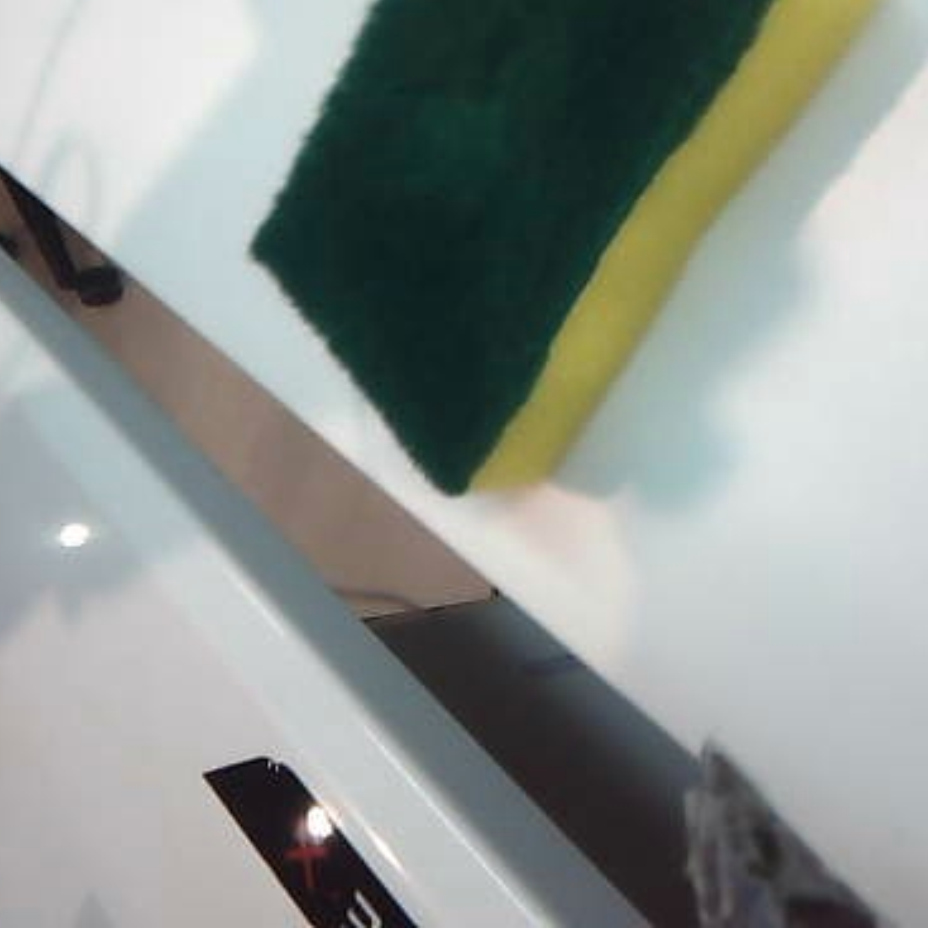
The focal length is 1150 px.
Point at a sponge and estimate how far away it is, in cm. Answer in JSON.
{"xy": [603, 24], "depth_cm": 16.7}
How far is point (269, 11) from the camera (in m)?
0.268
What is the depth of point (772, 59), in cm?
15.9
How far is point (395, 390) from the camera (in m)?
0.198
